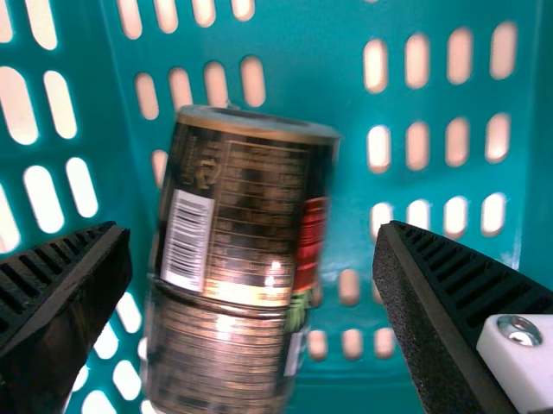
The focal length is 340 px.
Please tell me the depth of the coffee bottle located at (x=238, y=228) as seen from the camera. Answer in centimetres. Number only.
10.2
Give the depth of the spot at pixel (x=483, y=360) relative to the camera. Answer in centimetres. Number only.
6.3
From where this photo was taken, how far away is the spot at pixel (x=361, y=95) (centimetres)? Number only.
15.4
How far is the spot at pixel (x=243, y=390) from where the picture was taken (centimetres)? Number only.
10.6
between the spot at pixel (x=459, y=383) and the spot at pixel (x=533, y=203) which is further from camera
spot at pixel (x=533, y=203)
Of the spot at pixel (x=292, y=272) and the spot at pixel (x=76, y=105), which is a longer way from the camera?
spot at pixel (x=76, y=105)
